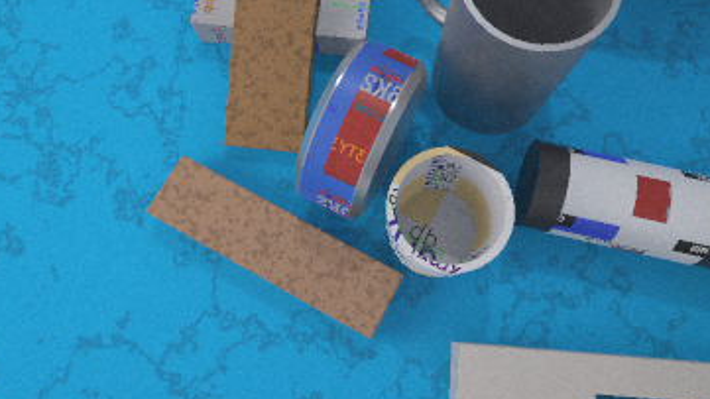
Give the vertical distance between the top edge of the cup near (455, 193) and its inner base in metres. 0.06m
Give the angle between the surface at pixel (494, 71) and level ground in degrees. 90 degrees
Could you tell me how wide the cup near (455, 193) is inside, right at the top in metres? 0.05m
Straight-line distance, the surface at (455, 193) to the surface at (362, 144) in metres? 0.09m
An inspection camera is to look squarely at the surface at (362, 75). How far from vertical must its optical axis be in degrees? 15 degrees
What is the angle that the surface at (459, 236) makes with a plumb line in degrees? 90 degrees
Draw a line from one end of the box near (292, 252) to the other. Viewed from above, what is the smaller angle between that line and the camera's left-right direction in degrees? 29 degrees
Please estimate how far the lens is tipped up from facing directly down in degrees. 12 degrees
